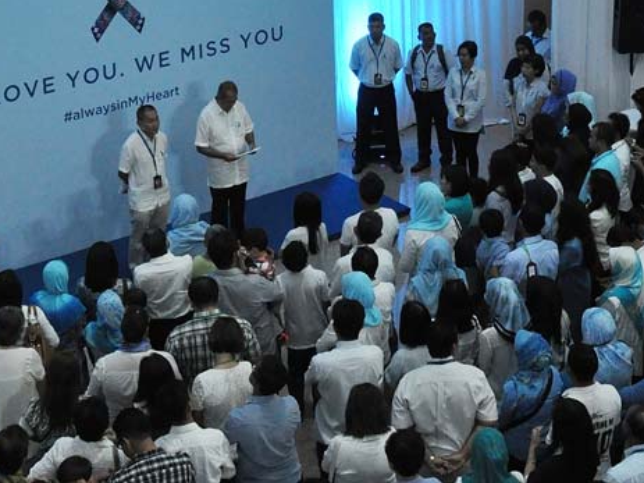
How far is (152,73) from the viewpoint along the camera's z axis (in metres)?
10.5

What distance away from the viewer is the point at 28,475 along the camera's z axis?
5.46 m

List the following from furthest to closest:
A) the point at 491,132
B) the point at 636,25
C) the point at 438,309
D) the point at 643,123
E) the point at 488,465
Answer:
1. the point at 491,132
2. the point at 636,25
3. the point at 643,123
4. the point at 438,309
5. the point at 488,465

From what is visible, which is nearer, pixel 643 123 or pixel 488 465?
pixel 488 465

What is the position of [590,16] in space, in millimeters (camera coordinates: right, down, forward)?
(2567, -2155, 12077)

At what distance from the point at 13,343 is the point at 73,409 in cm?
71

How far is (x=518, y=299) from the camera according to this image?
635 cm

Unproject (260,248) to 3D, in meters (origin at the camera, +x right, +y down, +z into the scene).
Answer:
(-0.36, 0.04, 7.45)

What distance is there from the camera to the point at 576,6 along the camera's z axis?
1209 cm

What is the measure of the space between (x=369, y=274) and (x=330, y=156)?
5288 millimetres

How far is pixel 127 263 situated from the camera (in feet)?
33.9

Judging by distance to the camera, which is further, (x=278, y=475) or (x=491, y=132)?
(x=491, y=132)

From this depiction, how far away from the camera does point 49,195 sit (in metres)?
10.2

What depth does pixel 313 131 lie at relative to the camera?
11.9 metres

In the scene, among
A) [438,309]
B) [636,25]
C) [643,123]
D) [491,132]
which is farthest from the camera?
[491,132]

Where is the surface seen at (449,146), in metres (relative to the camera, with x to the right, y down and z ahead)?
(1.26, -0.93, 12.47)

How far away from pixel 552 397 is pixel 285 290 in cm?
200

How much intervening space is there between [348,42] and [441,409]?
8.50m

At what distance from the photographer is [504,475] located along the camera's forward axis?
16.4ft

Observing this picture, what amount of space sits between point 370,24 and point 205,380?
22.8ft

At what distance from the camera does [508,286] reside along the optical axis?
21.1 feet

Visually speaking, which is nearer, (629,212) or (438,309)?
(438,309)

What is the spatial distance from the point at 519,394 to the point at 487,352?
1.95 ft
